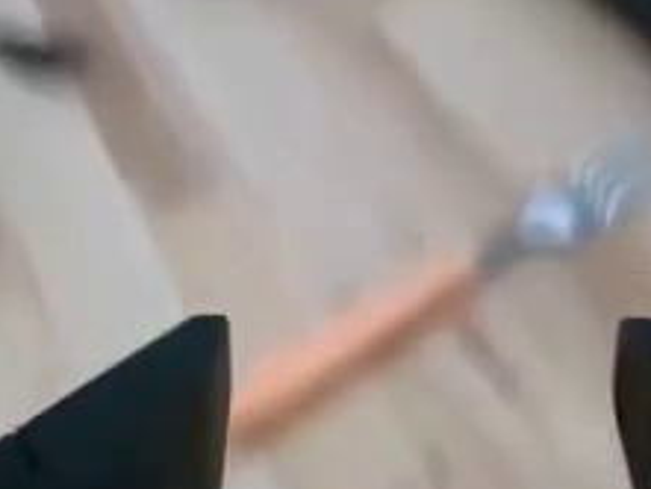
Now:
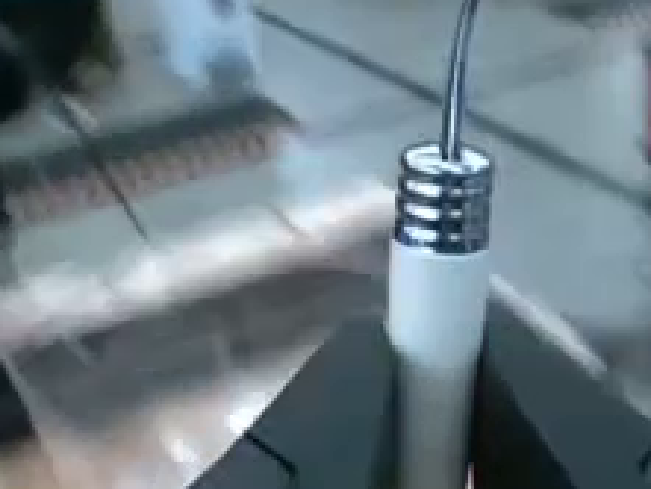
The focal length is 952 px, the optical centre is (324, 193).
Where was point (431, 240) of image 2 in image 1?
moved
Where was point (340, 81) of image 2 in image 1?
out of view
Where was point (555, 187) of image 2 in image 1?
out of view
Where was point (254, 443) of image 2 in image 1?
on the gripper
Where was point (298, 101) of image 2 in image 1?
out of view
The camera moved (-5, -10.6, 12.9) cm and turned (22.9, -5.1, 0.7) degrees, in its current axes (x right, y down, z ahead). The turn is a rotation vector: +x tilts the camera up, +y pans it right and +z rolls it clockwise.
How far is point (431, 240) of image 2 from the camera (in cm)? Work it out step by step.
Same point in image 1: it moved, so can't triangulate
Estimated depth ≈ 9.5 cm
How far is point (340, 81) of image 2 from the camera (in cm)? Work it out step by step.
Same point in image 1: out of view, so can't triangulate
Estimated depth ≈ 341.6 cm
